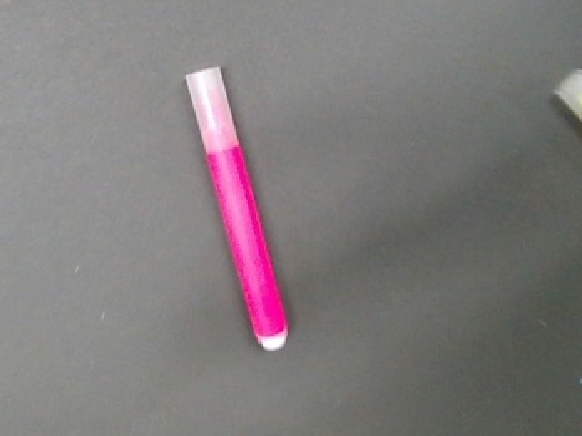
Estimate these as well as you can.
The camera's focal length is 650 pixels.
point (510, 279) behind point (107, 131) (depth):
5 centimetres
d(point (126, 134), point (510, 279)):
20 centimetres
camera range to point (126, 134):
29 centimetres
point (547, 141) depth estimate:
33 centimetres
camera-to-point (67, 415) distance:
31 centimetres
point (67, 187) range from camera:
29 centimetres
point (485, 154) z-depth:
32 centimetres
